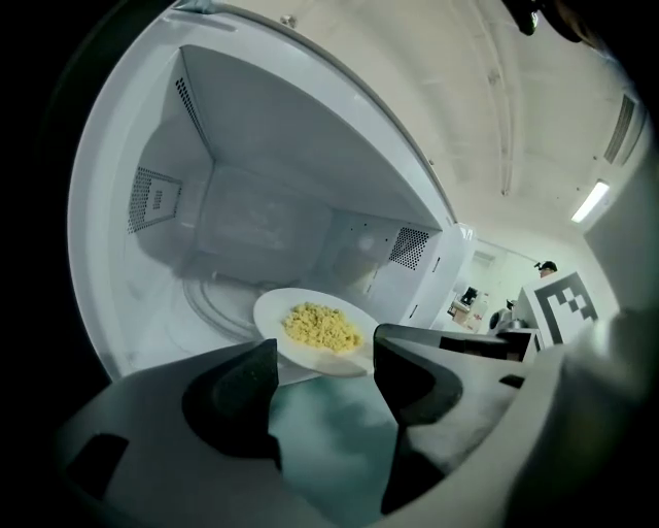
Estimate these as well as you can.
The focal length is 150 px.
What's the depth of the surface at (365, 304) in this frame (millimetres)? Return JSON.
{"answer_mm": 262}

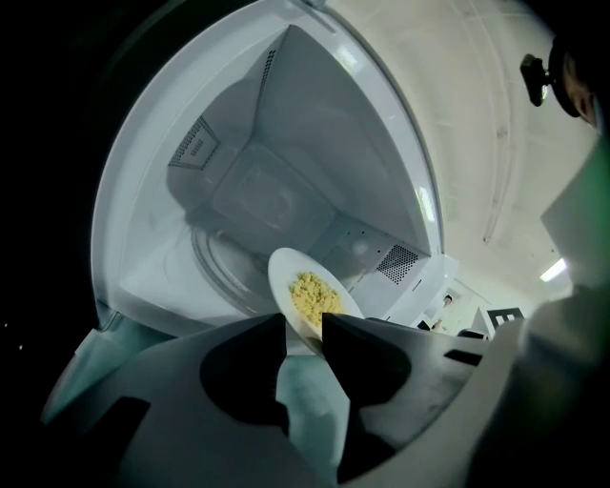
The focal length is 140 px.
What's the depth of the surface at (229, 294) in this frame (millimetres)? Return JSON.
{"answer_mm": 119}

